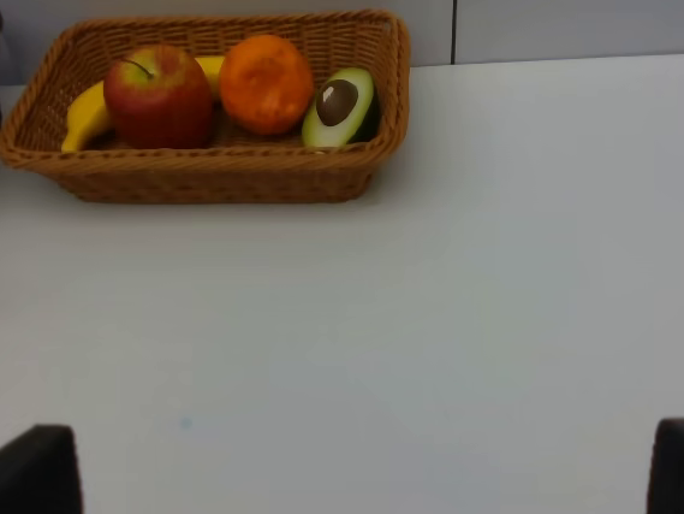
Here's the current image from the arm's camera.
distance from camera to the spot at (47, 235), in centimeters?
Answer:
55.2 cm
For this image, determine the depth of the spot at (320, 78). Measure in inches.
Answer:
24.8 in
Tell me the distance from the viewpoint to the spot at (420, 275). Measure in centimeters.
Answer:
49.6 cm
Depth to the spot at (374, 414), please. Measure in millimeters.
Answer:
424 mm
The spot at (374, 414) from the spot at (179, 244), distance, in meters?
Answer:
0.204 m
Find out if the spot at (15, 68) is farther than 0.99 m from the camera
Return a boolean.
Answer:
false
